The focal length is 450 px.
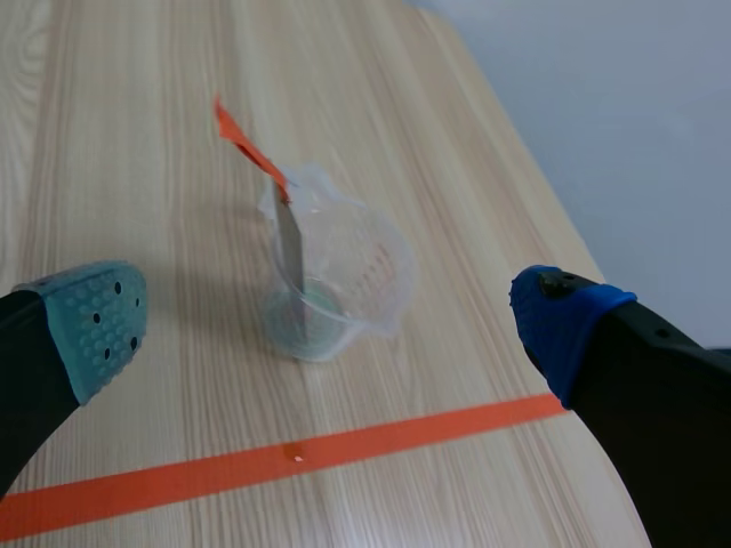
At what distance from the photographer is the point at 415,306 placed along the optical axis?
1.252 ft

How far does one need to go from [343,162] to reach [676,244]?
31.88 inches

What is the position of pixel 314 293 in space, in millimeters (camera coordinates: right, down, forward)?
(-44, 17, 346)

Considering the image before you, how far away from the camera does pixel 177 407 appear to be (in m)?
0.26

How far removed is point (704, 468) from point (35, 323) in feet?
0.36

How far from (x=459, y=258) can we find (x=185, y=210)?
9.87 inches

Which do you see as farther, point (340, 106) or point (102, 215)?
point (340, 106)

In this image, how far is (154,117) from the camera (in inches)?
14.89

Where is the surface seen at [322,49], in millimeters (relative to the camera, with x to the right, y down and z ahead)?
(-61, -271, 543)

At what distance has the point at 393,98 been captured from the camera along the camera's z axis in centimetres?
54.9

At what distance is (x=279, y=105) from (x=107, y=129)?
0.538 feet

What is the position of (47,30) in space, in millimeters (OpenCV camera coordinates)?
(-280, -208, 380)

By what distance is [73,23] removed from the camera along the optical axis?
1.301ft

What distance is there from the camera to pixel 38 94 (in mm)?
342

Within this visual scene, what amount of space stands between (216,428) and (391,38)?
22.78 inches

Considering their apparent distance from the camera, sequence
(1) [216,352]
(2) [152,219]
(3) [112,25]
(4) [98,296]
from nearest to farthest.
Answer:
(4) [98,296], (1) [216,352], (2) [152,219], (3) [112,25]

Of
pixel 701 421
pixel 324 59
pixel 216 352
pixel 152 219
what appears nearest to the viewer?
pixel 701 421

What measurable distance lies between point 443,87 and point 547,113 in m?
0.30

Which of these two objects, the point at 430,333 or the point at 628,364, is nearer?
the point at 628,364

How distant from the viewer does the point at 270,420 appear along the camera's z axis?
280mm

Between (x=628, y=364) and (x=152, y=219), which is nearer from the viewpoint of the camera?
(x=628, y=364)

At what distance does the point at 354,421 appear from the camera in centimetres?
30.2

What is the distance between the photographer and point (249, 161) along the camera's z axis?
39.4cm
